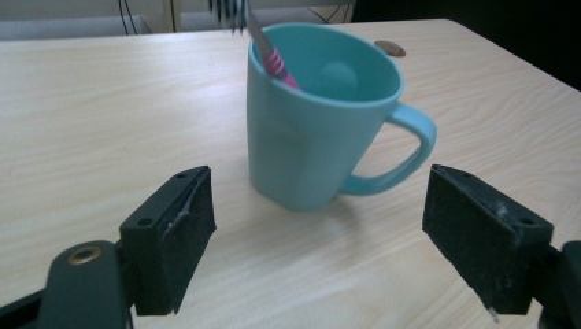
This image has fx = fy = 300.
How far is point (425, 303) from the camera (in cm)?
18.6
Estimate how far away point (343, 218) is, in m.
0.218
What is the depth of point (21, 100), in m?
0.236
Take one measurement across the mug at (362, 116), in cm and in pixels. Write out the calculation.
Physical span ≈ 10.0 cm
Edge pixels: (247, 116), (426, 116)
Span in the image = 426 - 247 = 179 px
